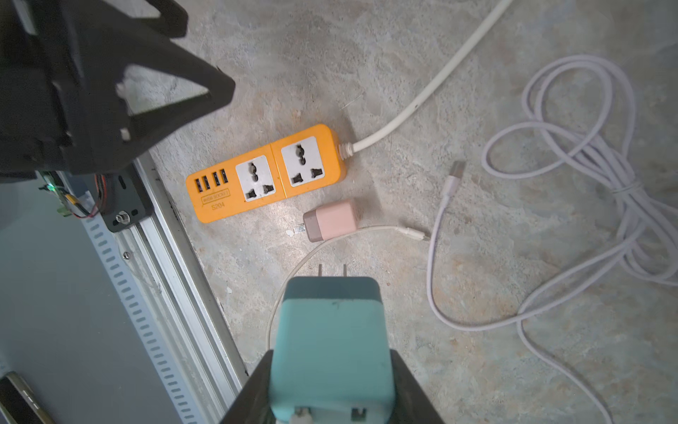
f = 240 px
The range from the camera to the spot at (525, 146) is 8 inches.
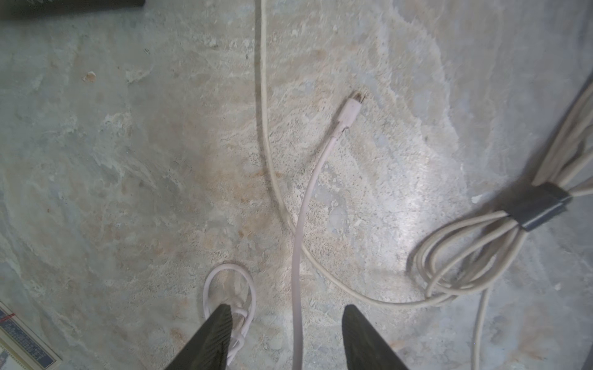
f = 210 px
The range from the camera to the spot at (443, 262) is 6 inches.
